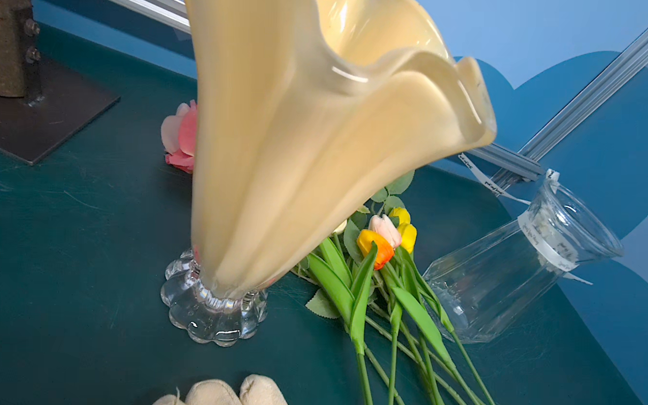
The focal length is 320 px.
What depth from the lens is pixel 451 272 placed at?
0.364 m

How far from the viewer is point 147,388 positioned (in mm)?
195

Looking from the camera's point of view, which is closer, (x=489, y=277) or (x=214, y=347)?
(x=214, y=347)

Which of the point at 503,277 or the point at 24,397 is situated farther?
the point at 503,277

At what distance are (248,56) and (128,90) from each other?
12.86 inches

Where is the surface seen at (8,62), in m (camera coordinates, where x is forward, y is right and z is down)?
(0.263, -0.255, -0.106)

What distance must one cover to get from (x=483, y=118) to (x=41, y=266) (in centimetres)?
27.6

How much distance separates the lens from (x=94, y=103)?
33.0cm

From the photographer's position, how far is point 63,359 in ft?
0.601

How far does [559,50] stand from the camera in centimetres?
65.9

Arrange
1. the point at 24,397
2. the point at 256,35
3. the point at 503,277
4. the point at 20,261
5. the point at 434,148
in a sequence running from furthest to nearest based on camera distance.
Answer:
the point at 503,277 > the point at 20,261 > the point at 24,397 > the point at 434,148 > the point at 256,35

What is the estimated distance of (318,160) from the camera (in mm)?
132

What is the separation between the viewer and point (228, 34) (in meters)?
0.119

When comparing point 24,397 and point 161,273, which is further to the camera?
point 161,273

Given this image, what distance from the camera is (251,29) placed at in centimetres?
11.3

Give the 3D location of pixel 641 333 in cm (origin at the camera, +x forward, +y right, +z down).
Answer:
(56.0, 53.9, 21.0)

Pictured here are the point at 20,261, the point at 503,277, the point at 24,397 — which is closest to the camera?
the point at 24,397

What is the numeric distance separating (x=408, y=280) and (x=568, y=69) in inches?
23.80

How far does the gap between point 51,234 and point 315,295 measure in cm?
21.8

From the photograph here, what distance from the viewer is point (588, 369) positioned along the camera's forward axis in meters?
0.492

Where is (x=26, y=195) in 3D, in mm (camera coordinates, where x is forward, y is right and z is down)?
(238, -228, -5)

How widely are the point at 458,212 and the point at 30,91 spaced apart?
603 mm

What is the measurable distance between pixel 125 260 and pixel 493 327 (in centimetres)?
37.6
